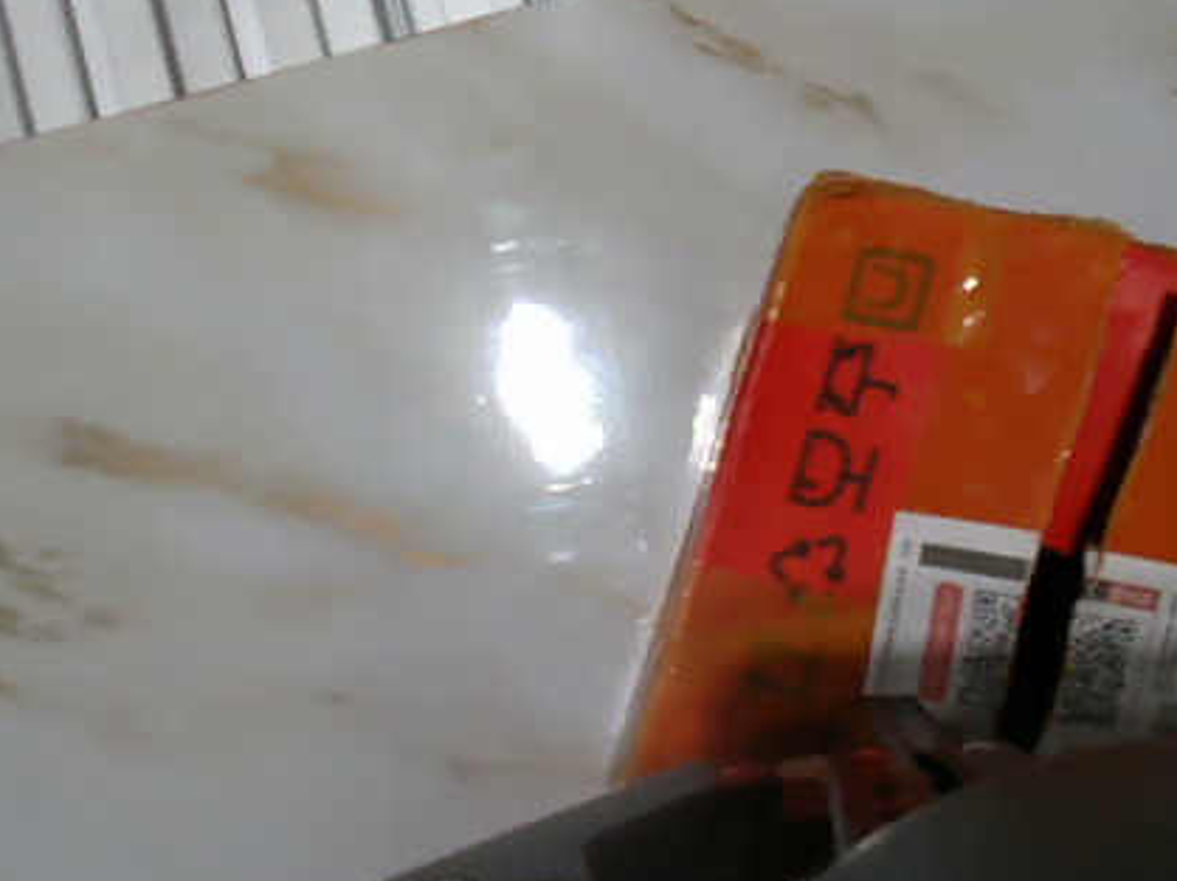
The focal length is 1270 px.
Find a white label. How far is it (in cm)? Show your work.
Pixel: (958, 564)
Opposite edges: (881, 608), (1015, 639)
Span in the image = √((1015 − 881)² + (639 − 608)²) = 138 px
True span ≈ 2.5 cm
Depth = focal length × true span / span in the image = 1270 × 2.5 / 138 = 23.0 cm
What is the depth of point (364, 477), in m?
0.377
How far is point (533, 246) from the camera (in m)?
0.384
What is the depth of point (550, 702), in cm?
37.4
